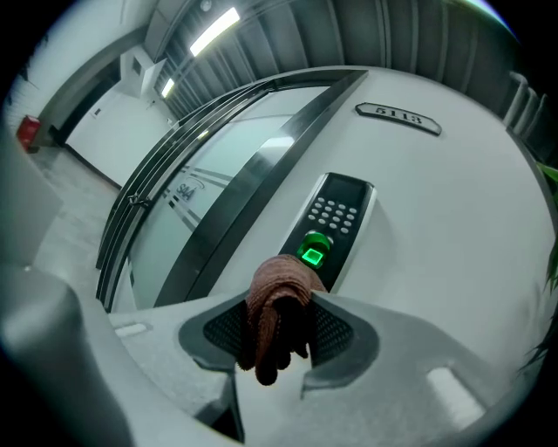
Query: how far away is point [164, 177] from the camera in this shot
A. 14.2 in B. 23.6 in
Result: B
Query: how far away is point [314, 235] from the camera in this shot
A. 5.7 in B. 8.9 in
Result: A
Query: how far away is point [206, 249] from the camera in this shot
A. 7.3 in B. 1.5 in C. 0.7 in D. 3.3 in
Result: A
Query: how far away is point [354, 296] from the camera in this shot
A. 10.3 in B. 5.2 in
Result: B
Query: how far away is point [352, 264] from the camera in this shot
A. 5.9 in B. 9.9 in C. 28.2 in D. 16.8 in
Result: A
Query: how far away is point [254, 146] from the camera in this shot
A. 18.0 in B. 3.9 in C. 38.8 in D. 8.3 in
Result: A
